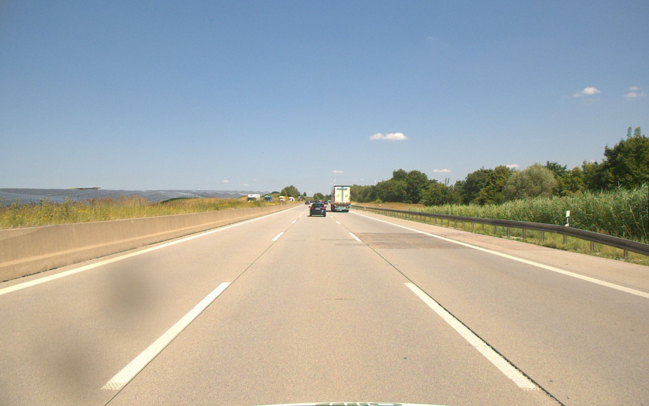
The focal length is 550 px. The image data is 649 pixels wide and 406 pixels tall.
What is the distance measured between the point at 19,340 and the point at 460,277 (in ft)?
26.8

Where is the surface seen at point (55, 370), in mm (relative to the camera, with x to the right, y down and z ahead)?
(-2470, 1469, 4920)

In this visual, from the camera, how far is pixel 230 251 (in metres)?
17.0

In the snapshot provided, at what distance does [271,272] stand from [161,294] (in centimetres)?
329

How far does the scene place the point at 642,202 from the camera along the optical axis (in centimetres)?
2182

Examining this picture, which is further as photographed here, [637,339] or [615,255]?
[615,255]

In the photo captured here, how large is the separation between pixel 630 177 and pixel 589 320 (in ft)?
178

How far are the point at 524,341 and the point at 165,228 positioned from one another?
17.8 meters

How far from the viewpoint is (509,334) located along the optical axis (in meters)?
6.47

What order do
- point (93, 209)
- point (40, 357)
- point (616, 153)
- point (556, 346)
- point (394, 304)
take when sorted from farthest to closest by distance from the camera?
point (616, 153) → point (93, 209) → point (394, 304) → point (556, 346) → point (40, 357)

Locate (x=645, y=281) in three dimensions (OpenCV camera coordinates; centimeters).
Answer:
(639, 158, 1103)

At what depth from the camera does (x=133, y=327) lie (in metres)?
6.65

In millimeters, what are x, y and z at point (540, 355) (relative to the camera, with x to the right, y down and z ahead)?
(2141, 1508, 5546)

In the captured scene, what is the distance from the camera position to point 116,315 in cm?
734

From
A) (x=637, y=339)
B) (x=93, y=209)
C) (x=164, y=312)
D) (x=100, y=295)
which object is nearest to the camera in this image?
(x=637, y=339)

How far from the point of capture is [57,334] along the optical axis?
626cm

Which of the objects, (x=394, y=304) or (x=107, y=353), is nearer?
(x=107, y=353)

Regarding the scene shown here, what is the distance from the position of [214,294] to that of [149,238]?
36.9 ft

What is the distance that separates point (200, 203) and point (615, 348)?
95.6ft

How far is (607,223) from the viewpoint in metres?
23.7

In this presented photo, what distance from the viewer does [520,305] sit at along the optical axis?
834 cm

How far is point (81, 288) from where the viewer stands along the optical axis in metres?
9.63
